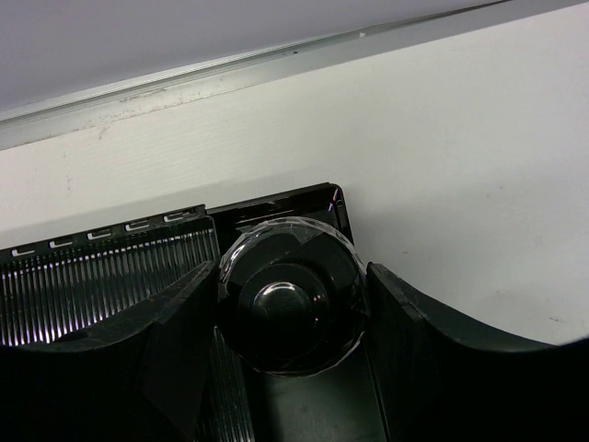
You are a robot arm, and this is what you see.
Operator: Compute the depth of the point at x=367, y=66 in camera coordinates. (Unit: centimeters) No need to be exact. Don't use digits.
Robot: Thirty centimetres.
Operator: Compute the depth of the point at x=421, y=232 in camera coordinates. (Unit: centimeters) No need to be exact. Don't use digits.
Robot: Twenty-eight centimetres.
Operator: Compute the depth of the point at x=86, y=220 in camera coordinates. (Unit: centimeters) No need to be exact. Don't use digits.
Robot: Thirty centimetres.
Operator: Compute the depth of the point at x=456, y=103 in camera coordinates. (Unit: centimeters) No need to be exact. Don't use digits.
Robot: Thirty centimetres.
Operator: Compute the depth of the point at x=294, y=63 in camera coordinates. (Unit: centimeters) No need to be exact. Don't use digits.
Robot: Thirty-two centimetres.
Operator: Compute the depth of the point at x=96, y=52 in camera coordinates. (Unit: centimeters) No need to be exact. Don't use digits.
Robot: Twenty-eight centimetres.
